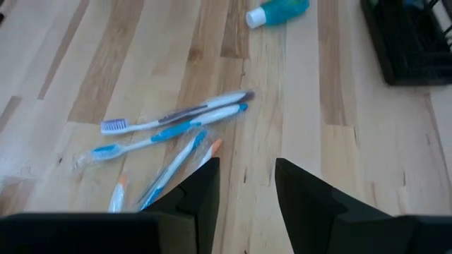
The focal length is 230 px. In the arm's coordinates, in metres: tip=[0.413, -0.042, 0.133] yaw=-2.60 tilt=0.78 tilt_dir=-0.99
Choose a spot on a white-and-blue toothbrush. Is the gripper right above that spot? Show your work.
White-and-blue toothbrush: at (106, 152)
Where the gripper would land: (240, 201)
Gap right in the picture ≈ -0.147 m
Gap up in the picture ≈ 0.049 m
Picture right, in the arm's axes = (cos(yaw), sin(yaw)) = (cos(-2.60), sin(-2.60)) = (-0.857, -0.516)
Picture up, in the arm's axes = (-sin(yaw), cos(yaw)) = (0.516, -0.857)
Move = gap right × picture right + gap up × picture up = -0.147 × (-0.857, -0.516) + 0.049 × (0.516, -0.857) = (0.151, 0.034) m
New position = tip + move = (0.413, -0.042) + (0.151, 0.034) = (0.564, -0.008) m
Length of the move = √(0.151² + 0.034²) = 0.155 m
Lined up (within 0.02 m)? 0.155 ≥ 0.02, so no
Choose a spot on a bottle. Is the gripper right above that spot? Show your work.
Bottle: at (277, 10)
Where the gripper would land: (240, 201)
Gap right in the picture ≈ 0.054 m
Gap up in the picture ≈ 0.249 m
Picture right, in the arm's axes = (cos(yaw), sin(yaw)) = (cos(-2.60), sin(-2.60)) = (-0.857, -0.516)
Picture up, in the arm's axes = (-sin(yaw), cos(yaw)) = (0.516, -0.857)
Move = gap right × picture right + gap up × picture up = 0.054 × (-0.857, -0.516) + 0.249 × (0.516, -0.857) = (0.082, -0.241) m
New position = tip + move = (0.413, -0.042) + (0.082, -0.241) = (0.495, -0.283) m
Length of the move = √(0.082² + (-0.241)²) = 0.255 m
Lined up (within 0.02 m)? 0.255 ≥ 0.02, so no
